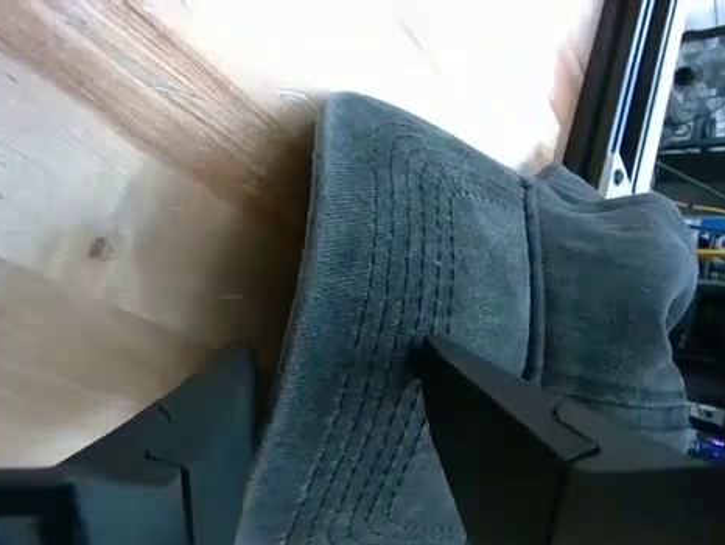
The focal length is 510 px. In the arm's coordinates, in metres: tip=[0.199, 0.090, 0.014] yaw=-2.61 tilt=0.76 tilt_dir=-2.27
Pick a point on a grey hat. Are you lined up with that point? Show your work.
Grey hat: at (431, 296)
Spot straight below the gripper: (350, 362)
Error right in the picture ≈ 0.015 m
Error up in the picture ≈ 0.014 m
Picture right, in the arm's axes = (cos(yaw), sin(yaw)) = (cos(-2.61), sin(-2.61)) = (-0.862, -0.507)
Picture up, in the arm's axes = (-sin(yaw), cos(yaw)) = (0.507, -0.862)
Move = error right · picture right + error up · picture up = 0.015 · (-0.862, -0.507) + 0.014 · (0.507, -0.862) = (-0.006, -0.020) m
New position = tip + move = (0.199, 0.090) + (-0.006, -0.020) = (0.193, 0.070) m
Distance to move = √((-0.006)² + (-0.020)²) = 0.021 m
Lined up (within 0.02 m)? 0.021 ≥ 0.02, so no
